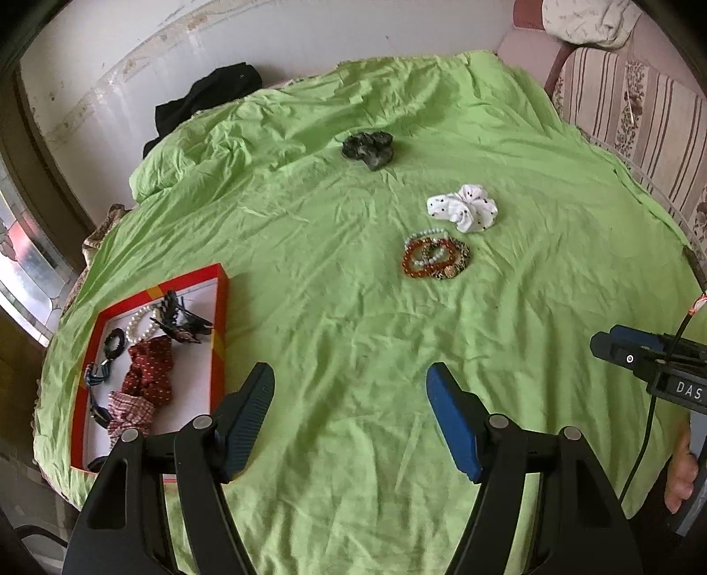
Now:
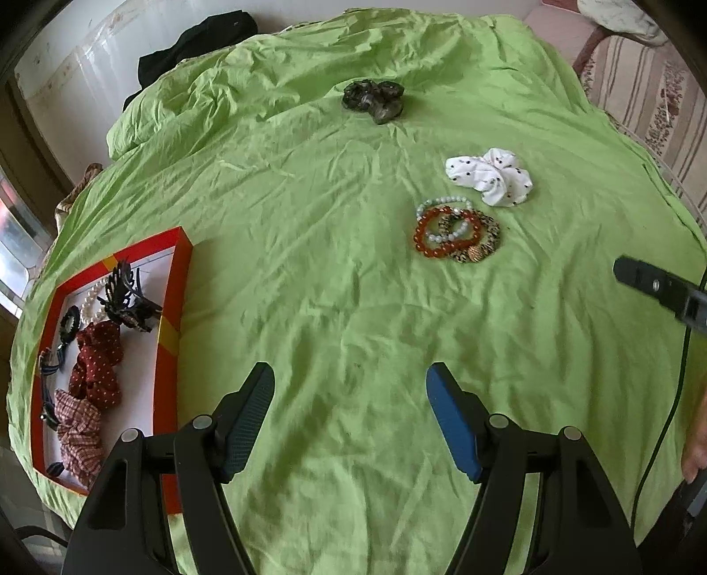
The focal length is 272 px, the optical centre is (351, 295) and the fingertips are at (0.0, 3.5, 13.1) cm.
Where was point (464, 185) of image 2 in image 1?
[441, 218]
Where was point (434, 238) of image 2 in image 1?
[418, 263]
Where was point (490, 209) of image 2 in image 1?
[463, 235]
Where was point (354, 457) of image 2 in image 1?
[363, 417]
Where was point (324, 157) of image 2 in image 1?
[331, 203]
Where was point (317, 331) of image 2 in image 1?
[334, 335]
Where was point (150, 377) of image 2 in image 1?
[204, 376]
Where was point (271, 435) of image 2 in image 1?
[303, 405]
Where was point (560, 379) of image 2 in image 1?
[521, 357]
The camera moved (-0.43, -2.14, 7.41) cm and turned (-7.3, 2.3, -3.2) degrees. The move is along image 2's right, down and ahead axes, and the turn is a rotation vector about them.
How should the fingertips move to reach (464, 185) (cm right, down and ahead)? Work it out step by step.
In image 1: (441, 218)
Lens distortion: too large to triangulate
Depth by eye: about 23.6 cm
Right of the camera: about 11.1 cm
Down from the camera: about -10.9 cm
From the fingertips = (right, down, depth) - fingertips = (11.1, -10.9, 23.6) - (0.0, 3.5, 13.1) = (11.1, -14.4, 10.5) cm
Between the fingers? no
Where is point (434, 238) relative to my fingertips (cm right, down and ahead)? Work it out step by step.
In image 1: (418, 263)
Lens distortion: too large to triangulate
Depth by eye: about 22.0 cm
Right of the camera: about 7.1 cm
Down from the camera: about -4.8 cm
From the fingertips = (right, down, depth) - fingertips = (7.1, -4.8, 22.0) - (0.0, 3.5, 13.1) = (7.1, -8.3, 8.9) cm
Between the fingers? no
